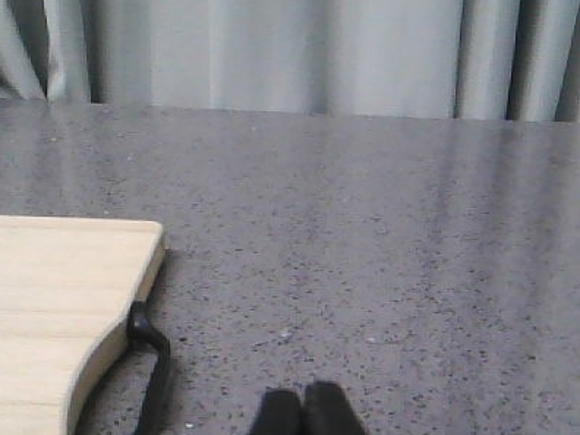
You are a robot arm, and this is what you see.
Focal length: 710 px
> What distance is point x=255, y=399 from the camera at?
That's 26.8 cm.
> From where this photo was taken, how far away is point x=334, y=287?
35.5 cm from the camera.
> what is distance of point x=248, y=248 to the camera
Its depth is about 39.6 cm.
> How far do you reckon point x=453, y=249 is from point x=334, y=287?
It's about 8.7 cm.
